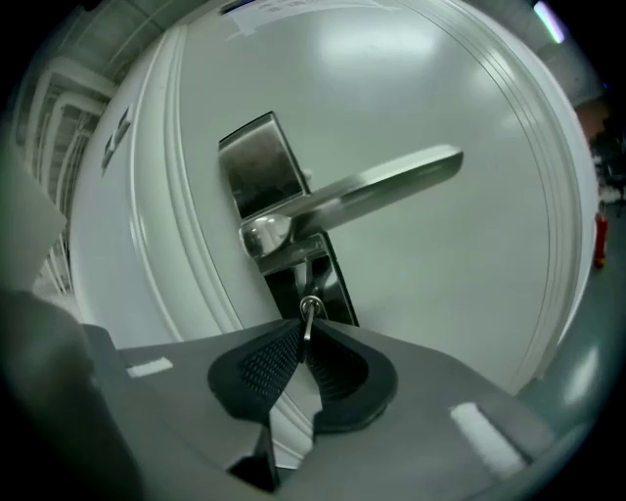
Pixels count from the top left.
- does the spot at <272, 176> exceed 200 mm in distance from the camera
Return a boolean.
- false
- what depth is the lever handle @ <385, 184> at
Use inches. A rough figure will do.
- 2 in
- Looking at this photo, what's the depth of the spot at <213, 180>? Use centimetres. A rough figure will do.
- 14 cm
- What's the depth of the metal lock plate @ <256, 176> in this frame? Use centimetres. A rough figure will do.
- 12 cm
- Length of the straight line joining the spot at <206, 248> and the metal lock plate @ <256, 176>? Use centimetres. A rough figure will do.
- 10 cm
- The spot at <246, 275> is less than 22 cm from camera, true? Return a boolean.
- true
